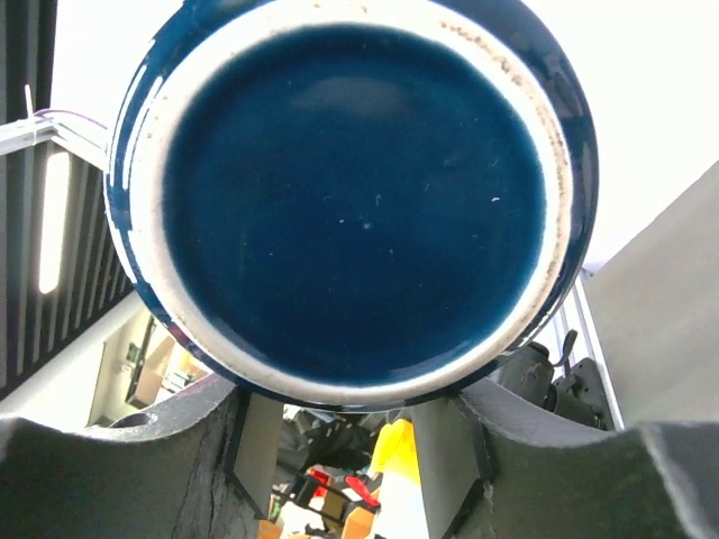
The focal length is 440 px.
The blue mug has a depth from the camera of 3.2 inches.
